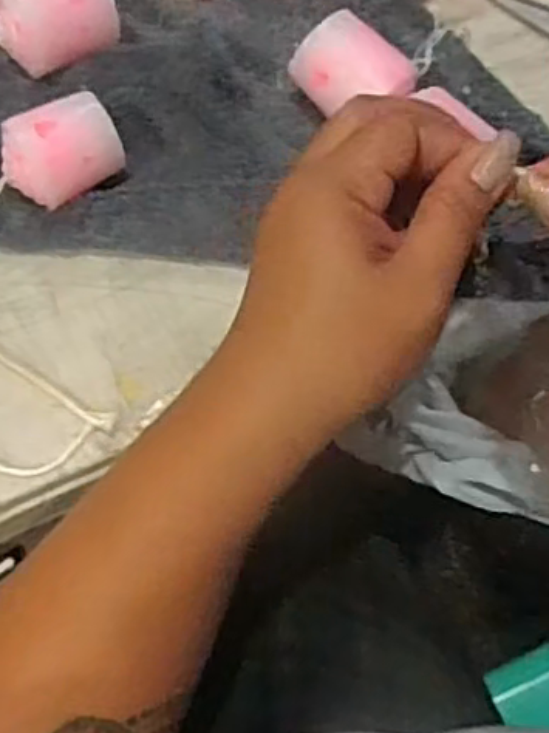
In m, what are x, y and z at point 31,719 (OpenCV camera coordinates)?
(-0.074, 0.108, 0.283)

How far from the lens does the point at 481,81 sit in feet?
1.26

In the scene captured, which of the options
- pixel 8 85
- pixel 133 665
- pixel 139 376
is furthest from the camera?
pixel 8 85

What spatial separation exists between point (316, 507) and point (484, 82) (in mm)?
234

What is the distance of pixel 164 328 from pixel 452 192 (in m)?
0.13

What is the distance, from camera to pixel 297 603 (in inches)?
19.11

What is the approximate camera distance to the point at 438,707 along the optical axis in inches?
18.47

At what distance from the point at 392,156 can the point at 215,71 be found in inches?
4.63

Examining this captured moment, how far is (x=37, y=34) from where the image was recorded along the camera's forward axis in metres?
0.37

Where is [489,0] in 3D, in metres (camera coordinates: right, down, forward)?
(0.093, -0.159, 0.405)

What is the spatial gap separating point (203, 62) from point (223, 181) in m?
0.05

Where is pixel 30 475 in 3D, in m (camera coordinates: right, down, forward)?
(-0.091, 0.040, 0.341)

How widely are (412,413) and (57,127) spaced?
19.4cm

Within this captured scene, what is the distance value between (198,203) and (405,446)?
0.15 metres

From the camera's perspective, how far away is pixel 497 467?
46.1 centimetres

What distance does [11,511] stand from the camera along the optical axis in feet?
1.13

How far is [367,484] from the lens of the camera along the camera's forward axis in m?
0.50

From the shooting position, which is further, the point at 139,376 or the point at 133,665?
the point at 139,376

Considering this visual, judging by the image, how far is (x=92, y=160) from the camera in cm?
35.3

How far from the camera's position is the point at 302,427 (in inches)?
10.96

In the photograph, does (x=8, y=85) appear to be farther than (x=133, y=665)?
Yes

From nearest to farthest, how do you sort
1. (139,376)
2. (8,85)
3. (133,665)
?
(133,665), (139,376), (8,85)
